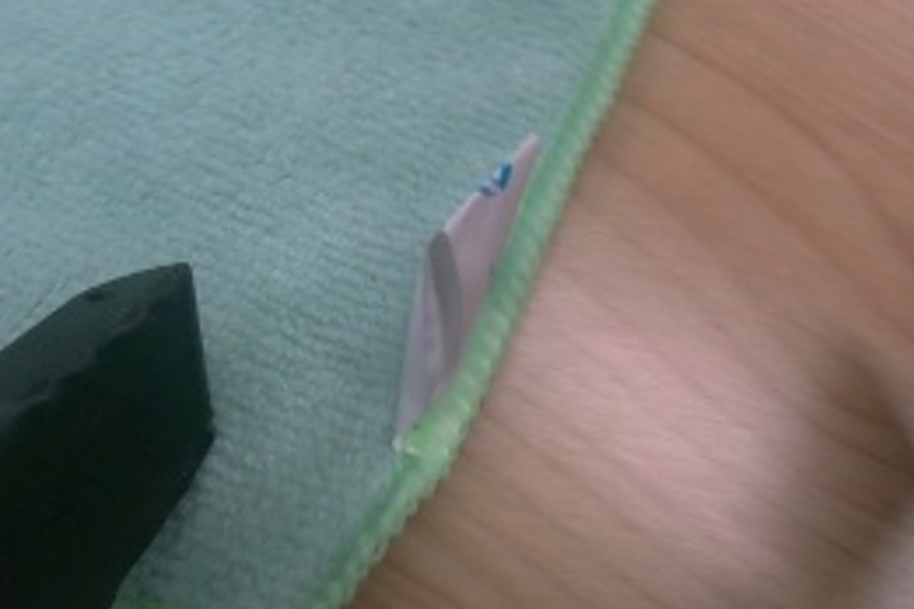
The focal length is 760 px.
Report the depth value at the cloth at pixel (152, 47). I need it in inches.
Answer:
Roughly 4 in.
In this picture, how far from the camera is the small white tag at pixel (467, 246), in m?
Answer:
Roughly 0.11 m.
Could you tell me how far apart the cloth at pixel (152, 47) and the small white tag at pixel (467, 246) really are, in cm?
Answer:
Roughly 5 cm.
